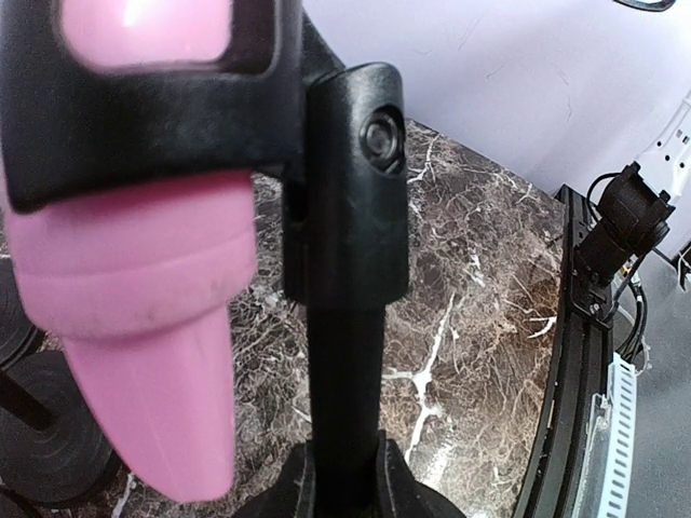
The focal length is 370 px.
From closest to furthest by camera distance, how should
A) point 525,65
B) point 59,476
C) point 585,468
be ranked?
point 59,476
point 585,468
point 525,65

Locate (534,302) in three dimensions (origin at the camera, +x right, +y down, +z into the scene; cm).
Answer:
(20.9, 4.4, 35.1)

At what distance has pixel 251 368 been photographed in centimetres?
24.7

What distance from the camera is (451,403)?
0.850 ft

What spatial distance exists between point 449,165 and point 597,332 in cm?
29.6

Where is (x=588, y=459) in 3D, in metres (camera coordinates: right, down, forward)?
(0.218, 0.171, 0.236)

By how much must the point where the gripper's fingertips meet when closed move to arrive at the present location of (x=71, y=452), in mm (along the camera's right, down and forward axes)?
(-159, 60, 68)

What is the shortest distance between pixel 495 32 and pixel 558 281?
1.317ft

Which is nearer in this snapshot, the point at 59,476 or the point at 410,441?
the point at 59,476

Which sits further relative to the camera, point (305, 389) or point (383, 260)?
point (305, 389)

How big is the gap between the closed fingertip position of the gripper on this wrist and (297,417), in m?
0.150

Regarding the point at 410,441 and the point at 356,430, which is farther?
the point at 410,441

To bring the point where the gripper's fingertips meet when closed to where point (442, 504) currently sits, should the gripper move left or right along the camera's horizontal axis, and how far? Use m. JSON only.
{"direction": "right", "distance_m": 0.019}

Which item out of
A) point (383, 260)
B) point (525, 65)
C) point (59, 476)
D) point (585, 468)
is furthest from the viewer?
point (525, 65)

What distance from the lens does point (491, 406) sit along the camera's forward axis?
0.263 meters

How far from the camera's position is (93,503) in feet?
0.517

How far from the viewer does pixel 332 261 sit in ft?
0.199

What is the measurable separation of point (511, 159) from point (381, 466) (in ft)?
2.090

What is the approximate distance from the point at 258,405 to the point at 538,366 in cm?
24.7

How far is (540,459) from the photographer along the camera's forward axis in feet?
0.779

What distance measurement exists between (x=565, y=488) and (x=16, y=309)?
45.4cm

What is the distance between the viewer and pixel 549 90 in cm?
48.8

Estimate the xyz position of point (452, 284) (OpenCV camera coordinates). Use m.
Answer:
(0.111, 0.023, 0.342)

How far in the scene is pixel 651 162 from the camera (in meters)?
0.282

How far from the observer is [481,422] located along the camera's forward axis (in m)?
0.251

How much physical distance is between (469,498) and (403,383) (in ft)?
0.329

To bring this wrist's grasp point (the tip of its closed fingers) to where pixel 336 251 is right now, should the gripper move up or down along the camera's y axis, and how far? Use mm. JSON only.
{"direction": "up", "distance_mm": 55}
